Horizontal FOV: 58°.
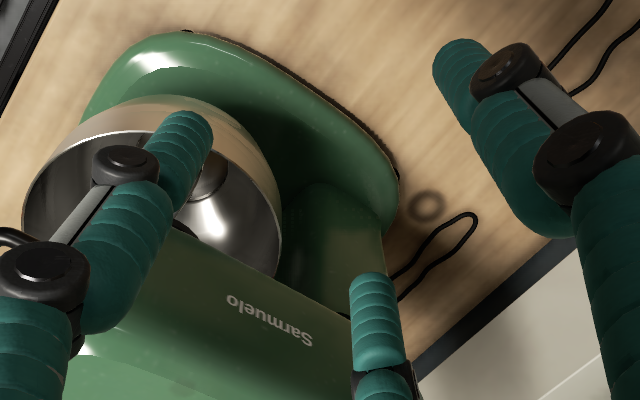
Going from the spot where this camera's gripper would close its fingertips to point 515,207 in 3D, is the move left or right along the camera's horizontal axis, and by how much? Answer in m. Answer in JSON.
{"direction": "right", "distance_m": 0.026}

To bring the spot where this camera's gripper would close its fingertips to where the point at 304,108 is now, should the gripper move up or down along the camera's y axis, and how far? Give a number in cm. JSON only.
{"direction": "up", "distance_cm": 8.7}

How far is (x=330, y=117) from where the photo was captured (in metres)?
0.575

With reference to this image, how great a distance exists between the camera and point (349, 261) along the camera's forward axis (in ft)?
1.705

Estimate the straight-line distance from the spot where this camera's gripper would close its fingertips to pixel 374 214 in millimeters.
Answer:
466

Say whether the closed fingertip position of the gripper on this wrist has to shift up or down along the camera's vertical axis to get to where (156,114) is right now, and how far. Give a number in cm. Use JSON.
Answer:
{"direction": "up", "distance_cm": 6.0}

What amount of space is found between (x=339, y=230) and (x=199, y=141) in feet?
1.319

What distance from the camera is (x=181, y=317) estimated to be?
0.324 meters

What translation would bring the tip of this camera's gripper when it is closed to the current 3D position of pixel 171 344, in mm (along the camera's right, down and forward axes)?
(-86, 81, 142)

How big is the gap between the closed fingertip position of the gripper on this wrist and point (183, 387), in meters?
0.195

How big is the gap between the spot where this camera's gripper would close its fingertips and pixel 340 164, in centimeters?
43.2

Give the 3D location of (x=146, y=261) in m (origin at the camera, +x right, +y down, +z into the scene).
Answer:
(-0.034, 0.012, 0.113)

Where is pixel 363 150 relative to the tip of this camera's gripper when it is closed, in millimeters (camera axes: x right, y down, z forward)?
(40, -48, 428)

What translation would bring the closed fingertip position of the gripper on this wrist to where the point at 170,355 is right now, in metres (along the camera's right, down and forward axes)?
(-0.086, 0.087, 0.140)

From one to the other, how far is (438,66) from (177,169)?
0.239 feet

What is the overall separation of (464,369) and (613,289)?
626mm

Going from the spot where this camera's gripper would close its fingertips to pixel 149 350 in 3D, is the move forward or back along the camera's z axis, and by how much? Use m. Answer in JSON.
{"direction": "forward", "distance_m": 0.136}

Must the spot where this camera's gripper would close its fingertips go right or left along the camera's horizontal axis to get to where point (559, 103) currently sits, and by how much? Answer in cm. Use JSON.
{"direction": "right", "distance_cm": 3.7}

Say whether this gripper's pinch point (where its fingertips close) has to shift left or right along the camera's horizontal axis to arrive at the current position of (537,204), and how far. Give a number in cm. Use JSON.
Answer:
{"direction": "right", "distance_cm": 2.8}

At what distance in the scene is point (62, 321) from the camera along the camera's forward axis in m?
0.092
